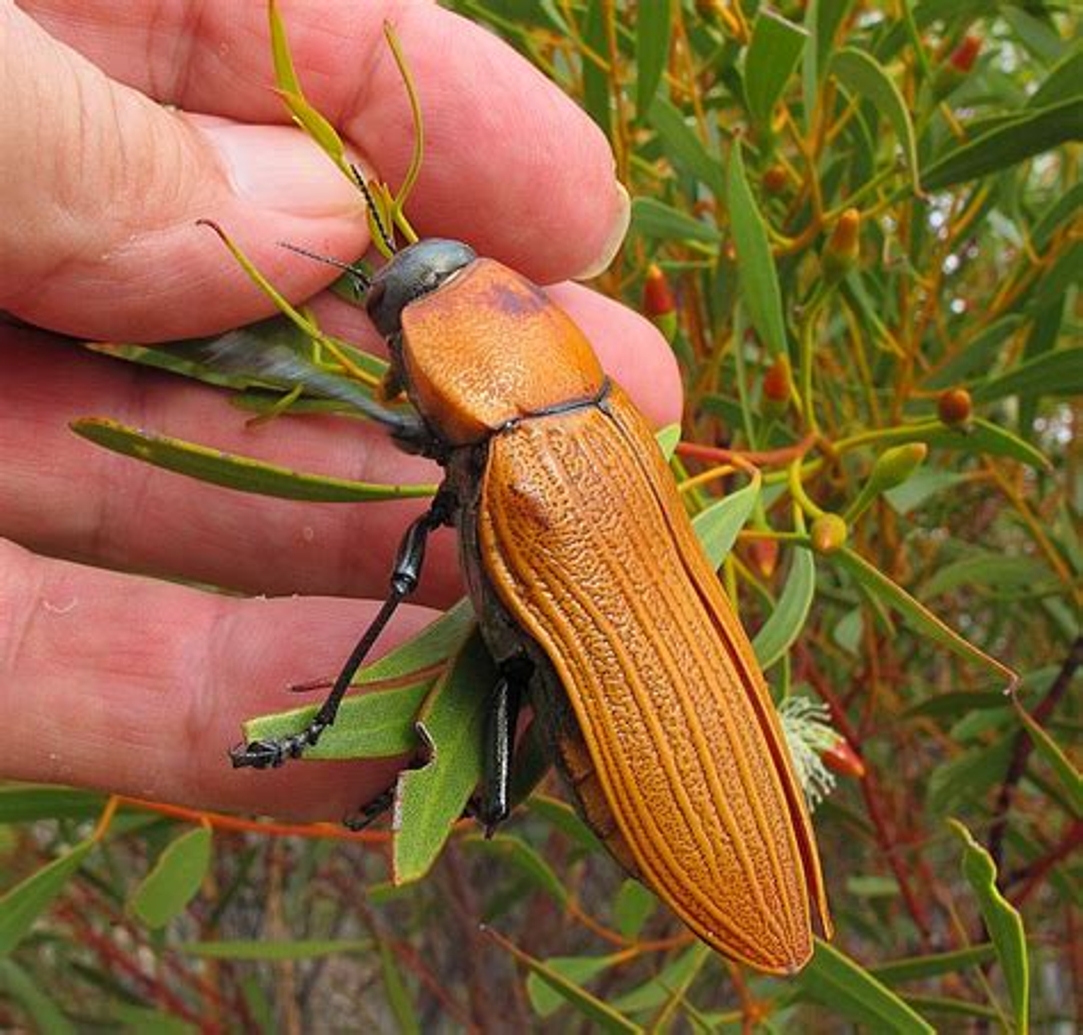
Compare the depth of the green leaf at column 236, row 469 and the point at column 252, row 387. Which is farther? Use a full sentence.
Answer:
Between the point at column 252, row 387 and the green leaf at column 236, row 469, the one that lies farther from the camera is the point at column 252, row 387.
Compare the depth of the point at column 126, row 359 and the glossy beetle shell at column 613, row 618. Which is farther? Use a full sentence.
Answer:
Between the glossy beetle shell at column 613, row 618 and the point at column 126, row 359, the one that lies farther from the camera is the point at column 126, row 359.
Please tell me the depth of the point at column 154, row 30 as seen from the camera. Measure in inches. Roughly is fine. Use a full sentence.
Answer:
The estimated depth of the point at column 154, row 30 from the camera is 8 in.
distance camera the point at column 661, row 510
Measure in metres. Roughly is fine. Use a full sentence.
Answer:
The depth of the point at column 661, row 510 is 0.17 m.
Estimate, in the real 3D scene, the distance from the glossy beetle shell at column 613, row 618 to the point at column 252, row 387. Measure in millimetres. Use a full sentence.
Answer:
The distance of the glossy beetle shell at column 613, row 618 from the point at column 252, row 387 is about 47 mm.
